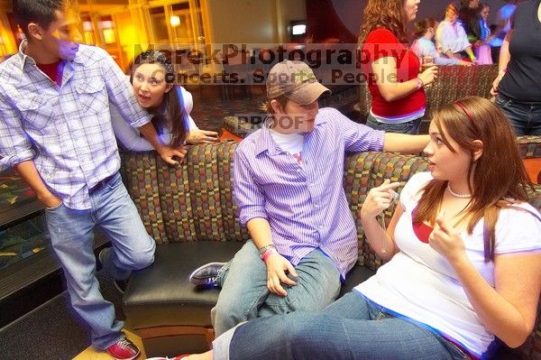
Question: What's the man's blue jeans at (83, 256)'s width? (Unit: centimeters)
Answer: 45.2cm

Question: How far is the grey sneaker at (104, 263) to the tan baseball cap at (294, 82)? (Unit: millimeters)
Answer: 1314mm

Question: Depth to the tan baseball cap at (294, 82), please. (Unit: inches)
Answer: 83.2in

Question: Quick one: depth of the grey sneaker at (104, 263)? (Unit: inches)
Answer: 104.1in

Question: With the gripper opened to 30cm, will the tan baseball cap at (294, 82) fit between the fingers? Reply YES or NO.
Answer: YES

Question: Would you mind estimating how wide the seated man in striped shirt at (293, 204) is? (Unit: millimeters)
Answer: 488mm

